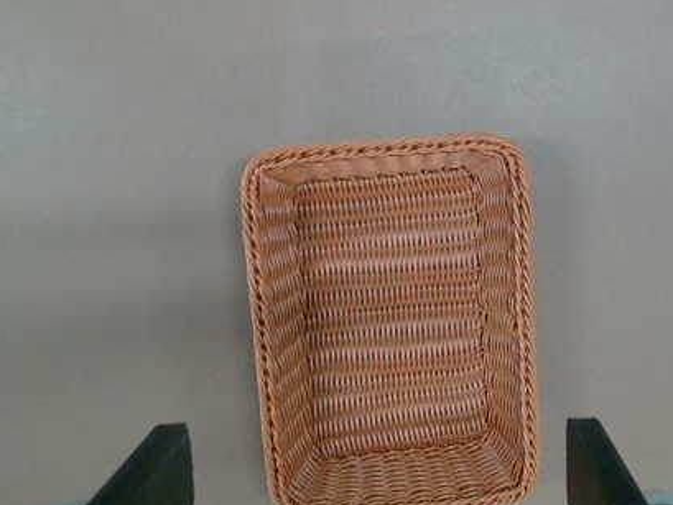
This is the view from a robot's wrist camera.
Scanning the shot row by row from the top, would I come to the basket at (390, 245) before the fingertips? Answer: yes
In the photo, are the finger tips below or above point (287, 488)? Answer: above
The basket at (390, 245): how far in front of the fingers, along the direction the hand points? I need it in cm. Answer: 43.9 cm
